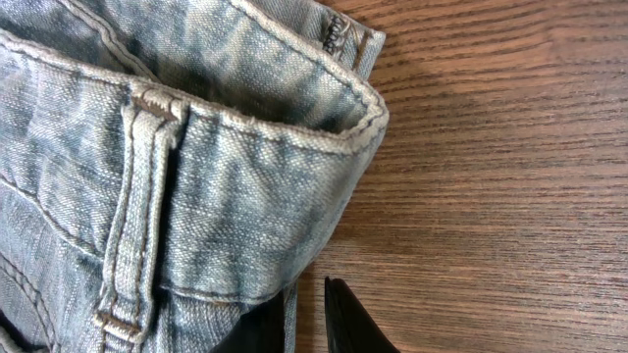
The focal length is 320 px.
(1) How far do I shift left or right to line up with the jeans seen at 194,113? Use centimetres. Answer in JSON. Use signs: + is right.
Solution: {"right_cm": -3}
